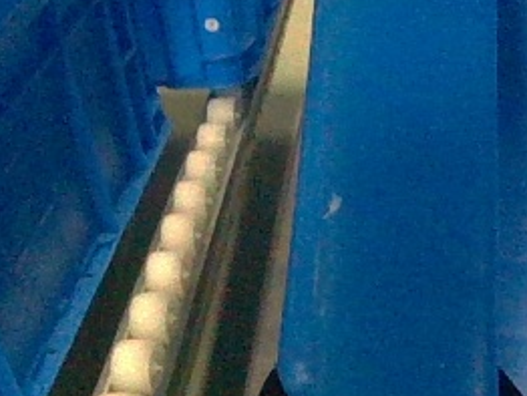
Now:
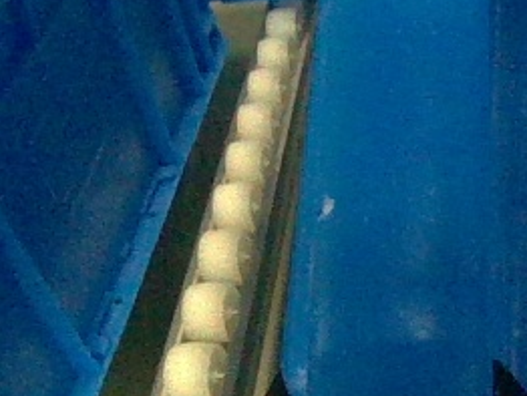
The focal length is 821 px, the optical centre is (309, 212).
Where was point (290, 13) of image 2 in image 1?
[229, 101]
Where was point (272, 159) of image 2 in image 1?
[203, 232]
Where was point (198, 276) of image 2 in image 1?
[128, 333]
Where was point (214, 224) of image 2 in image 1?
[146, 287]
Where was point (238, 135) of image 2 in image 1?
[174, 209]
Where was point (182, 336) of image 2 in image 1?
[109, 387]
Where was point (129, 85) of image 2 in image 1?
[79, 156]
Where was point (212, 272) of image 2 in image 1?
[141, 330]
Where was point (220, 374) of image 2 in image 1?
out of view
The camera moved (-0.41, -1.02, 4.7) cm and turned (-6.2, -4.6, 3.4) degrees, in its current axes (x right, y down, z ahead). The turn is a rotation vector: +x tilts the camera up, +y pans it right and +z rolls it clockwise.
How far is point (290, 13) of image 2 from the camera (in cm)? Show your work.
Match in image 1: (229, 101)
Lens distortion: small
Corrected for the turn = (229, 101) rotated by (6.2, 4.6, -3.4) degrees = (285, 13)
Disparity in x = 285 - 290 = -5 px, too small to triangulate
Depth by eye ≈ 57.1 cm
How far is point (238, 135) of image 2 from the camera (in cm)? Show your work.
Match in image 1: (174, 209)
Lens distortion: small
Corrected for the turn = (174, 209) rotated by (6.2, 4.6, -3.4) degrees = (238, 126)
Disparity in y = 126 - 135 = -9 px, too small to triangulate
Depth by eye ≈ 49.2 cm
